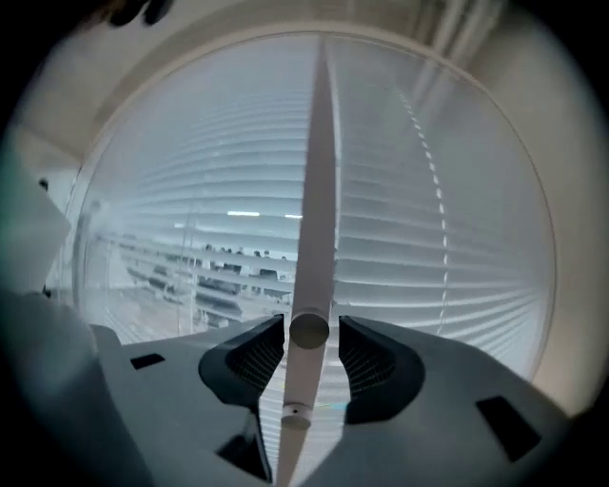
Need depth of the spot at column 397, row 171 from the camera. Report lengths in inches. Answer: Its depth is about 6.0 in.
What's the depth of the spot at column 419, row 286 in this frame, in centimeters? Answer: That's 13.4 cm.
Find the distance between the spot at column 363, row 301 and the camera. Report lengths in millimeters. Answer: 135 mm or so.
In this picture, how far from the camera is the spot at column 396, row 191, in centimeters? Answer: I'd say 14.9 cm.
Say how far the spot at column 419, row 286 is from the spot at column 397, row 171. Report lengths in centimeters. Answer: About 14.1 cm, straight-line.
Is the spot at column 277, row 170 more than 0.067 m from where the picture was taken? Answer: Yep.
